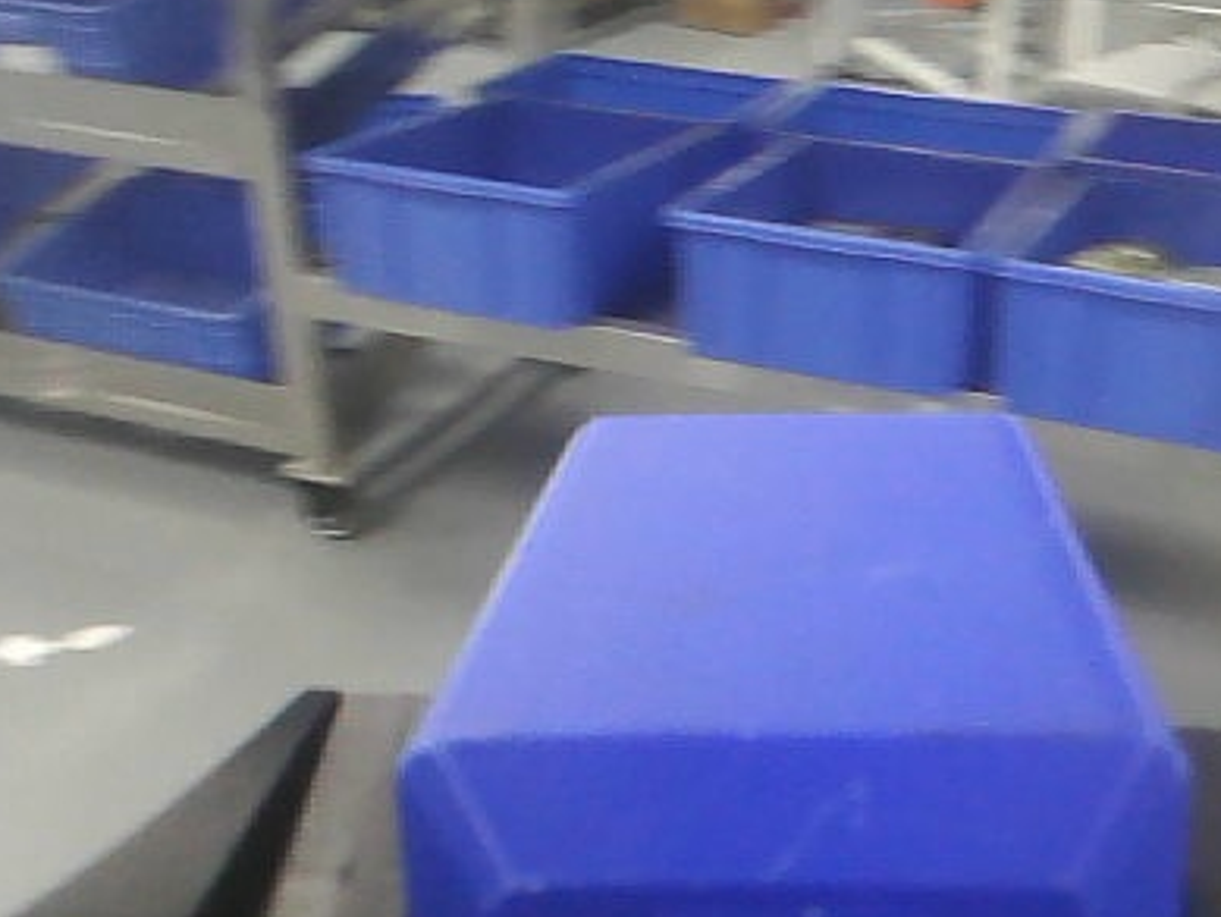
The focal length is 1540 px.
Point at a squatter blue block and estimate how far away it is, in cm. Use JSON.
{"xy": [789, 648], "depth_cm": 9.5}
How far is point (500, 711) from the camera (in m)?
0.088
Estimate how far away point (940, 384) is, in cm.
165.8
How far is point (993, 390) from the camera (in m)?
1.645
